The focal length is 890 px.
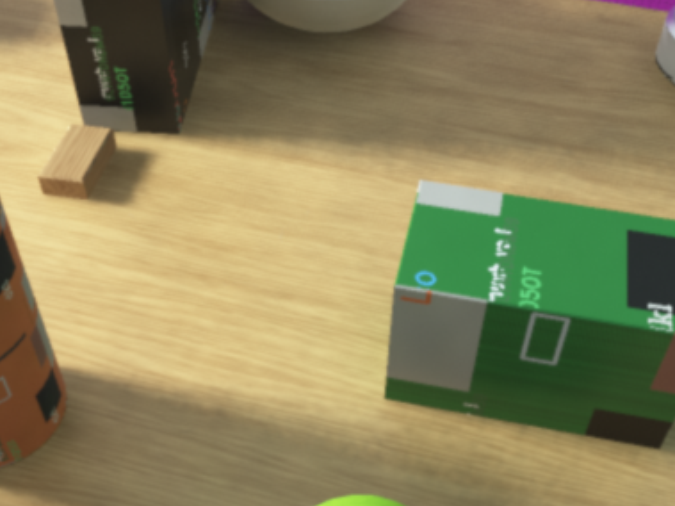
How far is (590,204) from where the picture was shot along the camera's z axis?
1.675 feet

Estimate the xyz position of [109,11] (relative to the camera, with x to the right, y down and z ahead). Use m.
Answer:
(-0.124, -0.131, 0.495)

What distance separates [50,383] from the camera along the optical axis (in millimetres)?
377

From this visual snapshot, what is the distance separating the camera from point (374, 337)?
1.431 feet

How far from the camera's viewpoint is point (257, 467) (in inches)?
15.05

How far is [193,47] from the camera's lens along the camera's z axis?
580 millimetres

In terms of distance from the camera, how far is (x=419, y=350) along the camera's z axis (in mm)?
379

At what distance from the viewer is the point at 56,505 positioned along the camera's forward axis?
368mm

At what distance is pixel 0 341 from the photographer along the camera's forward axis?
33.6 centimetres

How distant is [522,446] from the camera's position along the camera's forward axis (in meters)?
0.391
